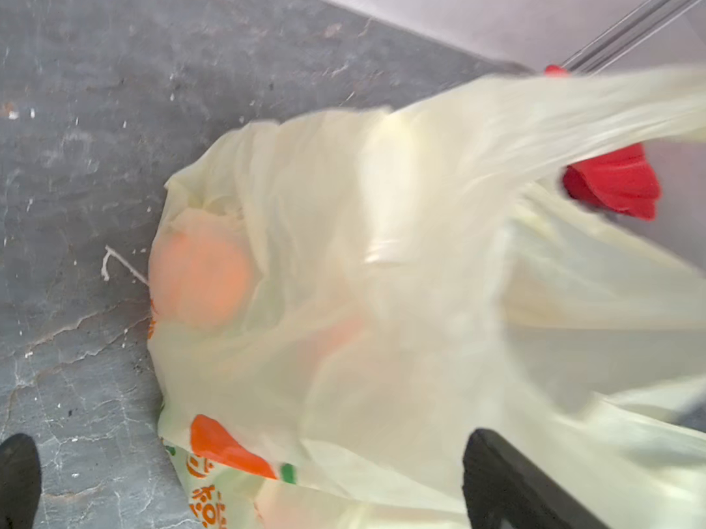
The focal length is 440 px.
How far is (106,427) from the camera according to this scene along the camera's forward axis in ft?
0.886

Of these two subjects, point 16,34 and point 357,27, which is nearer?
point 16,34

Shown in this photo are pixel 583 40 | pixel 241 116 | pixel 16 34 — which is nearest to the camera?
pixel 16 34

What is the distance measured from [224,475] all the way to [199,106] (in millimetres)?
310

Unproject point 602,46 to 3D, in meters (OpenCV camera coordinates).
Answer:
(0.417, -0.357, 0.840)

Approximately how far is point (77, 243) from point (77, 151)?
7.7 cm

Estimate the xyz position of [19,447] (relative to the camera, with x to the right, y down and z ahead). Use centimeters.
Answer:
(-6.6, 3.4, 7.8)

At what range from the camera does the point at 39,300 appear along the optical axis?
0.871ft

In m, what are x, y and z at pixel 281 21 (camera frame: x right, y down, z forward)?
(-0.089, -0.285, 0.516)

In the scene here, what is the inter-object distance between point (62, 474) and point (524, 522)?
0.896 feet

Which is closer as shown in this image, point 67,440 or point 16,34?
point 67,440

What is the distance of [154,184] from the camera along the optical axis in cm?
34.4

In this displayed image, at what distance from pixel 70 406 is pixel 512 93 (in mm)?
294

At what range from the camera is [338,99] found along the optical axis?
0.523m

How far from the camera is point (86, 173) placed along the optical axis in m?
0.310

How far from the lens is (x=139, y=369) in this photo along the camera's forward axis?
0.963 ft

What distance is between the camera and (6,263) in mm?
259

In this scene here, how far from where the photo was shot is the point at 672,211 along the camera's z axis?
79.4 cm

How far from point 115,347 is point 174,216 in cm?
9.9

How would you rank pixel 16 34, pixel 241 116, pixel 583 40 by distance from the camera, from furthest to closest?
pixel 583 40 > pixel 241 116 > pixel 16 34

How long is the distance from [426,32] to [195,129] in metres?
0.478

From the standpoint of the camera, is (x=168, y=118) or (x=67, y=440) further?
(x=168, y=118)

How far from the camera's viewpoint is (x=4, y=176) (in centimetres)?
27.3
